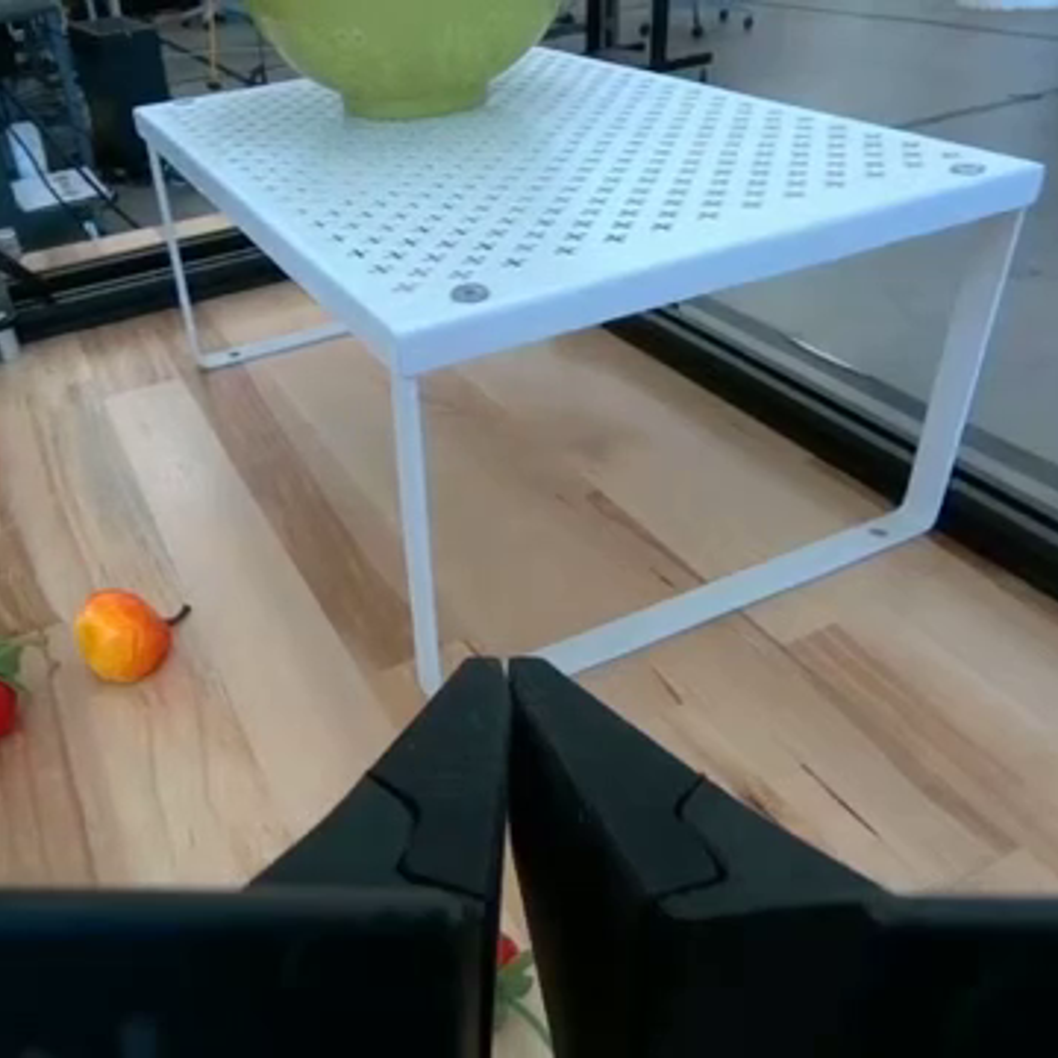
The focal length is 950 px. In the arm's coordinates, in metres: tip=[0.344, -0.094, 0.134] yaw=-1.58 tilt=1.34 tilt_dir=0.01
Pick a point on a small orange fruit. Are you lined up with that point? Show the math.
Small orange fruit: pixel (124, 633)
Going straight down, the gripper lands: below the image
Gap right in the image ≈ -0.124 m
Gap up in the image ≈ 0.172 m
Image right, in the arm's axes = (cos(yaw), sin(yaw)) = (cos(-1.58), sin(-1.58)) = (-0.009, -1.000)
Image up, in the arm's axes = (-sin(yaw), cos(yaw)) = (1.000, -0.009)
Move = gap right × image right + gap up × image up = -0.124 × (-0.009, -1.000) + 0.172 × (1.000, -0.009) = (0.173, 0.122) m
New position = tip + move = (0.344, -0.094) + (0.173, 0.122) = (0.517, 0.028) m
Distance to move = √(0.173² + 0.122²) = 0.212 m
Lined up (within 0.02 m)? 0.212 ≥ 0.02, so no
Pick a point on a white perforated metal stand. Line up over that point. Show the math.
White perforated metal stand: pixel (483, 230)
Going straight down, the gripper lands: below the image
Gap right in the image ≈ 0.007 m
Gap up in the image ≈ 0.202 m
Image right, in the arm's axes = (cos(yaw), sin(yaw)) = (cos(-1.58), sin(-1.58)) = (-0.009, -1.000)
Image up, in the arm's axes = (-sin(yaw), cos(yaw)) = (1.000, -0.009)
Move = gap right × image right + gap up × image up = 0.007 × (-0.009, -1.000) + 0.202 × (1.000, -0.009) = (0.202, -0.009) m
New position = tip + move = (0.344, -0.094) + (0.202, -0.009) = (0.546, -0.103) m
Distance to move = √(0.202² + (-0.009)²) = 0.202 m
Lined up before moving (within 0.02 m)? 0.202 ≥ 0.02, so no
